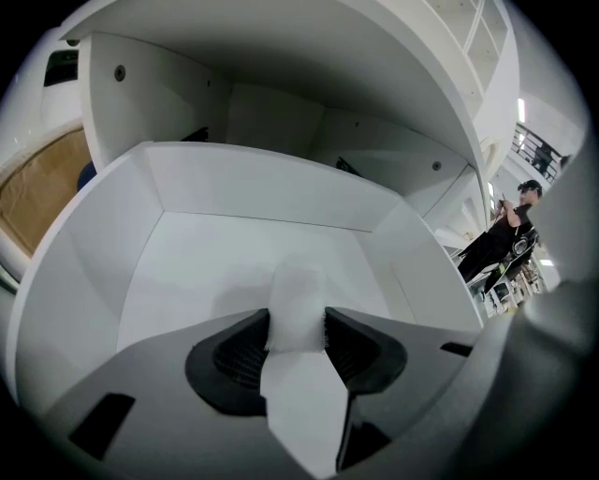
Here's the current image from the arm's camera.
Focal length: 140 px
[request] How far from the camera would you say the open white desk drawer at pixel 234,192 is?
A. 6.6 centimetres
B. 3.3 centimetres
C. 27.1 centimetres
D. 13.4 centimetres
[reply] D
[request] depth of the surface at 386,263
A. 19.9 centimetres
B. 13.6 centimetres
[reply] A
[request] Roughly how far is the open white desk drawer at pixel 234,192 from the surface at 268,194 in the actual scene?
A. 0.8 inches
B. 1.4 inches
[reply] B
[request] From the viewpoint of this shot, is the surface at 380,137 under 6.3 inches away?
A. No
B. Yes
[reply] A
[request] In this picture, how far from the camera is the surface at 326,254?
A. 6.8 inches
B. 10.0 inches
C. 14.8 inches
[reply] A
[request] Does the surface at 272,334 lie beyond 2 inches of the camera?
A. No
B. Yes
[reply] B
